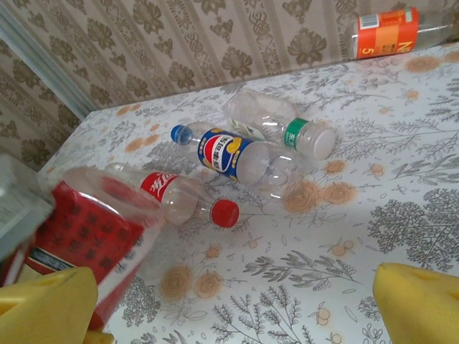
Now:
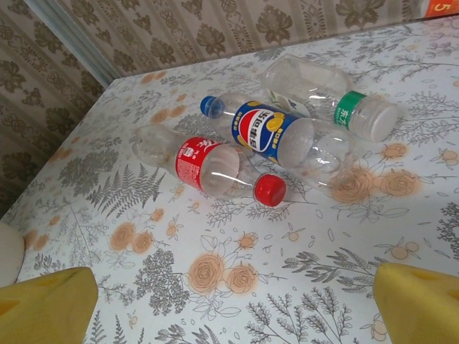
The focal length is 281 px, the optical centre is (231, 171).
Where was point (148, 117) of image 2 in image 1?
[123, 145]
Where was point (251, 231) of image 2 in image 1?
[216, 242]
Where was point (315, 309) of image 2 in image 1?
[271, 304]
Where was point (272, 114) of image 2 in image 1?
[231, 138]
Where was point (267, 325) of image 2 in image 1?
[230, 323]
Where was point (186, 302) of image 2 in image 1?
[157, 311]
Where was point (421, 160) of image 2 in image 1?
[355, 173]
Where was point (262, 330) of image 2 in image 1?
[225, 328]
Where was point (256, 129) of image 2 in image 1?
[218, 152]
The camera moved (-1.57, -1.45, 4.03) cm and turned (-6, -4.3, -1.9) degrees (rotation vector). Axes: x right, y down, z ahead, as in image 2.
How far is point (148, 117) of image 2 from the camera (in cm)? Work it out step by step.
In image 1: (123, 145)
Lens distortion: small
Corrected for the turn = (123, 145) rotated by (6, 4.3, 1.9) degrees = (146, 113)
Parallax in y = 113 - 117 = -4 px, too small to triangulate
Depth ≈ 53.7 cm
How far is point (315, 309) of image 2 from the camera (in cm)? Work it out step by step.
In image 1: (271, 304)
Lens distortion: small
Corrected for the turn = (271, 304) rotated by (6, 4.3, 1.9) degrees = (287, 273)
Parallax in y = 273 - 309 = -36 px
Pixels from centre = 273 - 171 = 102 px
Depth = (focal length × move down - pixels from centre × move ahead) / parallax = (281 × (-1.45) - 102 × 4.03) / (-36) = (-407.45 - 411.06) / (-36) = -818.51 / (-36) = 22.7 cm
